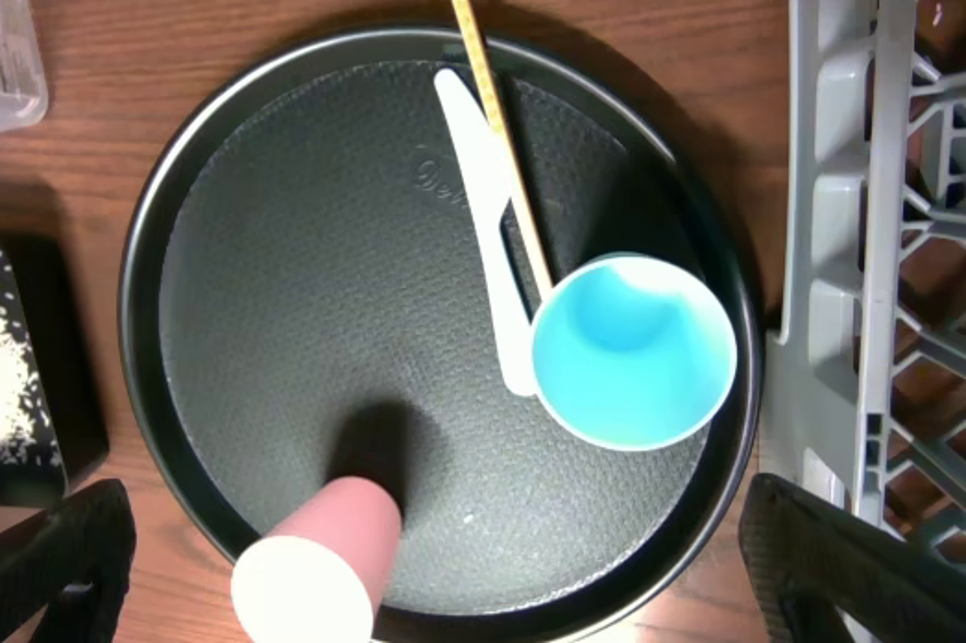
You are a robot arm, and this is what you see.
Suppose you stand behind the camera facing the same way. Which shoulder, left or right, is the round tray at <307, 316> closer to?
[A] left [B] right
[A] left
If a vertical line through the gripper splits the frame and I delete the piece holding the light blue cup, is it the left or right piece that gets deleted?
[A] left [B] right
[B] right
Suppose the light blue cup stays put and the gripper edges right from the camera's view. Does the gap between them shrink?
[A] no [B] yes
[B] yes
